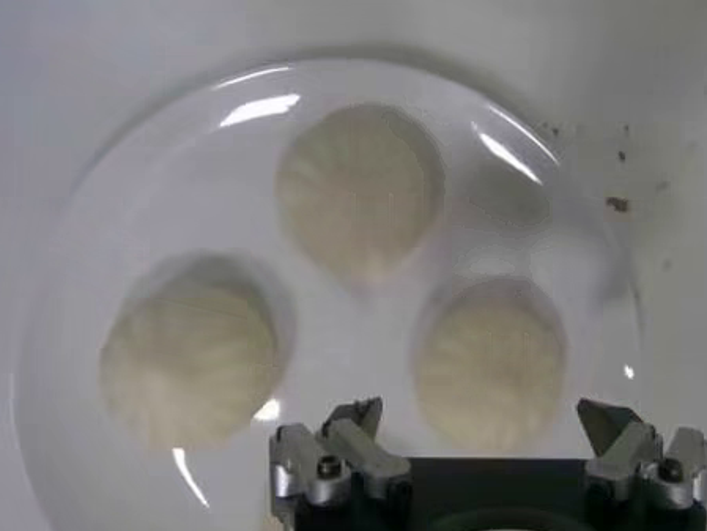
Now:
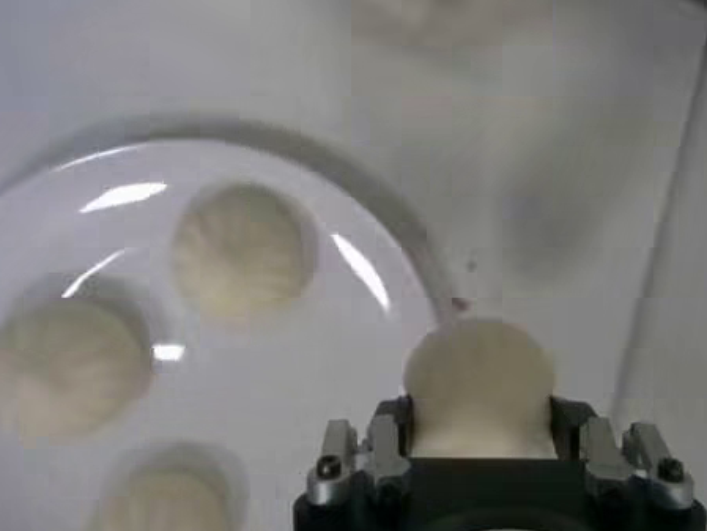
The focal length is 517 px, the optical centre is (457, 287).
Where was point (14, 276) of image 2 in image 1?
[114, 273]
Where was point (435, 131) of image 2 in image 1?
out of view
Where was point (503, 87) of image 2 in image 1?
out of view
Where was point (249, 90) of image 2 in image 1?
out of view
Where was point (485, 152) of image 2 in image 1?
out of view
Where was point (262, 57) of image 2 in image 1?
out of view
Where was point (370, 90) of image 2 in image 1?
out of view
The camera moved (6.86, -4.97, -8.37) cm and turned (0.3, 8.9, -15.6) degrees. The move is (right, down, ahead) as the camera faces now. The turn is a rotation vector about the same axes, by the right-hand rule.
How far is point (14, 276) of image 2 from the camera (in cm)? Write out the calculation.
Same point in image 1: (114, 273)
Lens distortion: small
With the camera's turn undone = (114, 273) rotated by (-0.3, -8.9, 15.6) degrees = (4, 159)
Disparity in y = 159 - 276 = -117 px
Pixels from centre = 159 - 287 = -128 px
Depth = (focal length × move down - pixels from centre × move ahead) / disparity = (517 × (-4.97) - (-128) × (-8.37)) / (-117) = (-2569.49 - 1071.36) / (-117) = -3640.85 / (-117) = 31.1 cm
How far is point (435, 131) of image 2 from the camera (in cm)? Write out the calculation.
Same point in image 1: out of view, so can't triangulate
Depth by eye ≈ 39.6 cm
